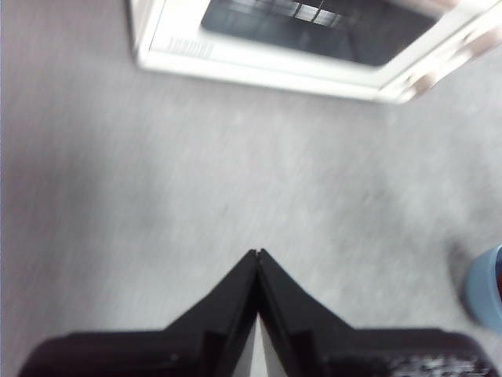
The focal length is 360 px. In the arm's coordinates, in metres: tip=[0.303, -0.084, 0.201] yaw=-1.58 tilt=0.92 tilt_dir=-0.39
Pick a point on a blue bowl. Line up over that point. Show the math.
Blue bowl: at (483, 300)
Going straight down, the gripper lands at: (153, 321)
Error right in the picture ≈ 0.378 m
Error up in the picture ≈ 0.039 m
Picture right, in the arm's axes = (cos(yaw), sin(yaw)) = (cos(-1.58), sin(-1.58)) = (-0.009, -1.000)
Picture up, in the arm's axes = (-sin(yaw), cos(yaw)) = (1.000, -0.009)
Move = error right * picture right + error up * picture up = 0.378 * (-0.009, -1.000) + 0.039 * (1.000, -0.009) = (0.036, -0.378) m
Target = tip + move = (0.303, -0.084) + (0.036, -0.378) = (0.339, -0.462) m
Distance to move = sqrt(0.036^2 + (-0.378)^2) = 0.380 m
Lined up to begin with (within 0.02 m)? 0.380 >= 0.02, so no
